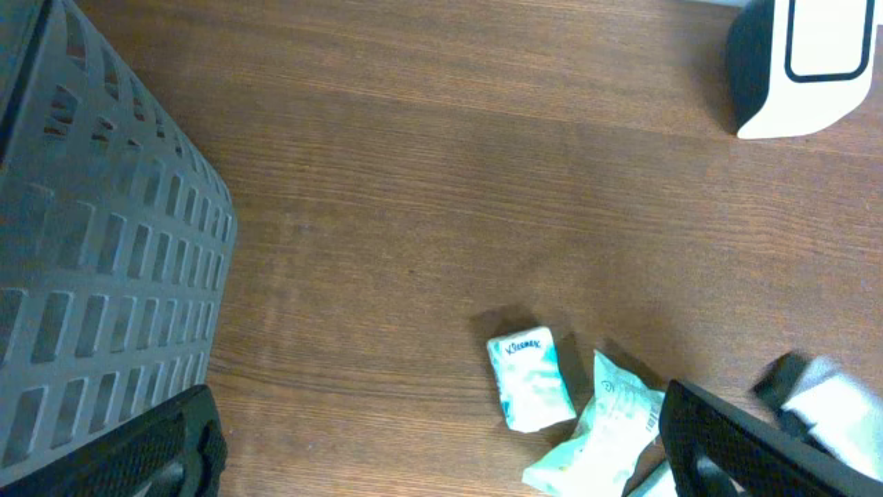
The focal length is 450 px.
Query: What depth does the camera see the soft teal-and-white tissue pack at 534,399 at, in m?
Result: ~0.352m
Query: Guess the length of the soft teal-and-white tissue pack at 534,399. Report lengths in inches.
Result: ~2.9in
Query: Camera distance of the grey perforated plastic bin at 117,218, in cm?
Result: ~21.4cm
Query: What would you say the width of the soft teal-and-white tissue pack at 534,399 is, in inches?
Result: ~1.9in
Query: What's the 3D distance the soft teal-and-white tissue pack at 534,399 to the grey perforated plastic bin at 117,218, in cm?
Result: ~29.8cm
